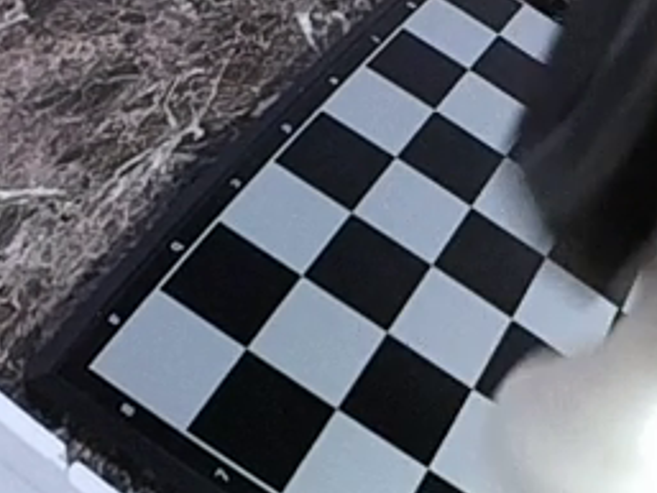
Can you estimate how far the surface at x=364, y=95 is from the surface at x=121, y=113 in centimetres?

around 8.8 cm

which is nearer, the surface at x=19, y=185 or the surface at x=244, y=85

the surface at x=19, y=185

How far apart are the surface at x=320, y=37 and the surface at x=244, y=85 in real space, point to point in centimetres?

around 4.6 cm

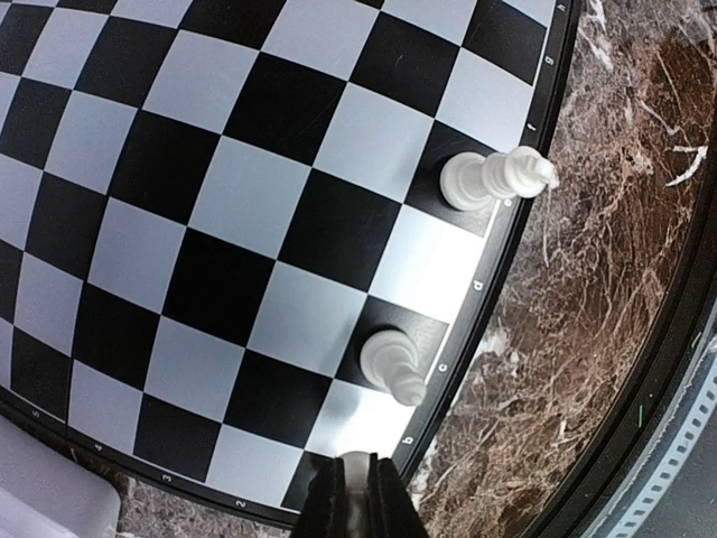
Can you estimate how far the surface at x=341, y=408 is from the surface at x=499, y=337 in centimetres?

around 7.2 cm

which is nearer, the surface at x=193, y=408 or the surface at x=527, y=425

the surface at x=193, y=408

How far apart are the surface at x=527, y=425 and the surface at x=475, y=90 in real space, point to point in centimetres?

around 14.8 cm

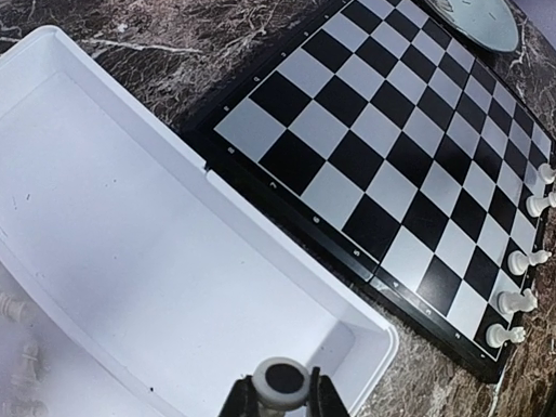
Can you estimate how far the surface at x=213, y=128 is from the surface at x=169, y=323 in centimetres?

around 11.3 cm

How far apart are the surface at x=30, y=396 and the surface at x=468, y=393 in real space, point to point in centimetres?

around 28.9 cm

